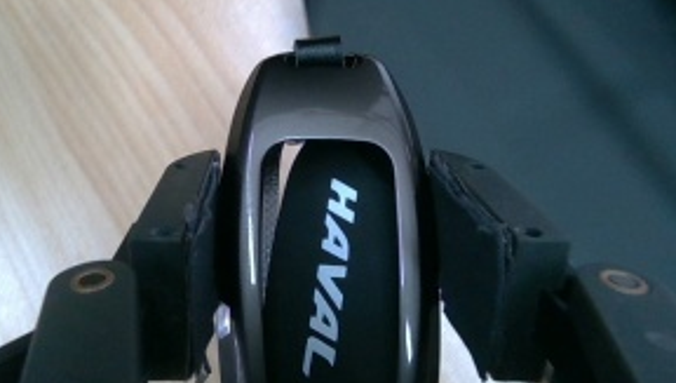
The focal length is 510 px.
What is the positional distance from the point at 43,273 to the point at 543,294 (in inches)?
8.20

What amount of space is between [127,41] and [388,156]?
19.1 cm

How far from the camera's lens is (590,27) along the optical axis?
231mm

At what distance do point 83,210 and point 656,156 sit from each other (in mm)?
241

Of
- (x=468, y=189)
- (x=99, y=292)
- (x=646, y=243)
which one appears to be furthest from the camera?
(x=646, y=243)

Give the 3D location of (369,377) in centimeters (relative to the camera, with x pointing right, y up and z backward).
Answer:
(0.5, -3.0, -8.6)

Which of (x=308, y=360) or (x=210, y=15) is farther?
(x=210, y=15)

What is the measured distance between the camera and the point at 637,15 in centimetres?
23.2

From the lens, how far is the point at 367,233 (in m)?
0.086

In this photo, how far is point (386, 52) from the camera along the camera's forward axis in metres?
0.229

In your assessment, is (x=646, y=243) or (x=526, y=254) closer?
(x=526, y=254)

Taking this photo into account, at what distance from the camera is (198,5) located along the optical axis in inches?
9.20

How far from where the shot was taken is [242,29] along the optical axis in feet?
0.759

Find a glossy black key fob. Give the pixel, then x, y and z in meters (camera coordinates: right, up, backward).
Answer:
(329, 269), at (-0.002, -0.013, -0.086)

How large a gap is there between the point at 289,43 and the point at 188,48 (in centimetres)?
4.8

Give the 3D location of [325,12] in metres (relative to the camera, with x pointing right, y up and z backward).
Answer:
(-0.006, 0.083, -0.233)

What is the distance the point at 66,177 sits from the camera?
0.716 feet

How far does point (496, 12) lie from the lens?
0.232 m
